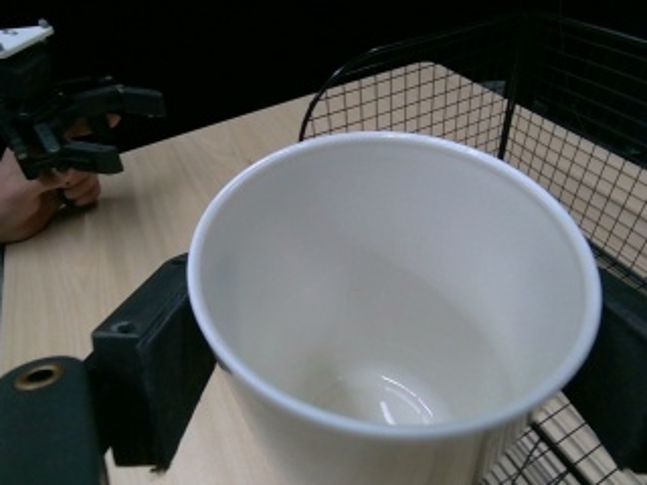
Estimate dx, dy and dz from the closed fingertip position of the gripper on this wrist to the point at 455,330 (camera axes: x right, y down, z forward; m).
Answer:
(0.023, 0.017, 0.002)

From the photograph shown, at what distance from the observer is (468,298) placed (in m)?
0.104

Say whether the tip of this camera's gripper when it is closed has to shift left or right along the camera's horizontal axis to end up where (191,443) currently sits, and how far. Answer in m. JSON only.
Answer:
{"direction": "left", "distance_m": 0.096}

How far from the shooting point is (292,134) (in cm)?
55.5

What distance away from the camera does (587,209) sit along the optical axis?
398 millimetres

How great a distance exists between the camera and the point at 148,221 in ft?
1.488

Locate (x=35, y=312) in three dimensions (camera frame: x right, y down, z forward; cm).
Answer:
(-24.5, 6.0, 37.8)

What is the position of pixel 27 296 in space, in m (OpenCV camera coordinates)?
(-0.262, 0.047, 0.392)

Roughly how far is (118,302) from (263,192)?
0.337 metres

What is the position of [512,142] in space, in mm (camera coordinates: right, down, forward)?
(212, -112, 487)

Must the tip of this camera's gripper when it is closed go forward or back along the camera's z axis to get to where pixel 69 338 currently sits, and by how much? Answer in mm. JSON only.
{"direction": "forward", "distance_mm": 241}

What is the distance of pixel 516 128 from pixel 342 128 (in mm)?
205

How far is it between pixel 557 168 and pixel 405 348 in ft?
1.283

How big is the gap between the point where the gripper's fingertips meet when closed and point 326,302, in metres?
0.016

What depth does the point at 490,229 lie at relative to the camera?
0.090m

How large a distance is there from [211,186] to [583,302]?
1.499ft

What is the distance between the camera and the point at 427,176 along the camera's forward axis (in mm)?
92

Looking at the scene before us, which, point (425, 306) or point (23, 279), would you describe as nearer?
point (425, 306)

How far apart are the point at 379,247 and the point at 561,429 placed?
0.230 metres

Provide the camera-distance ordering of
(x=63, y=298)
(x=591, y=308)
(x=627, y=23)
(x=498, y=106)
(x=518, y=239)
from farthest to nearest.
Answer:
(x=627, y=23) → (x=498, y=106) → (x=63, y=298) → (x=518, y=239) → (x=591, y=308)

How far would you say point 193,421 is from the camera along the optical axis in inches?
11.49

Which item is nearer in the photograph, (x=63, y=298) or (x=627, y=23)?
(x=63, y=298)

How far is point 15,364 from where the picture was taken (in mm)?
339

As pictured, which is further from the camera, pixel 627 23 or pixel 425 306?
pixel 627 23

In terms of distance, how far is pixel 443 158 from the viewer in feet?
0.287

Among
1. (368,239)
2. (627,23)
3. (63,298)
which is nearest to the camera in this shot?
(368,239)
